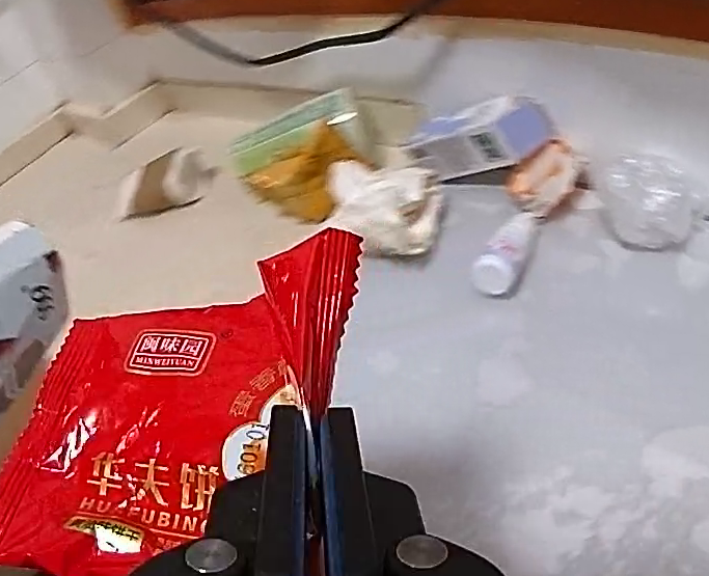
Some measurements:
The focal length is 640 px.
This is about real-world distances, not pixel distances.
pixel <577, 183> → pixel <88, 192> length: 51 centimeters
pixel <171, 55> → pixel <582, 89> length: 53 centimeters
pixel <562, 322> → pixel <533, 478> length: 10 centimeters
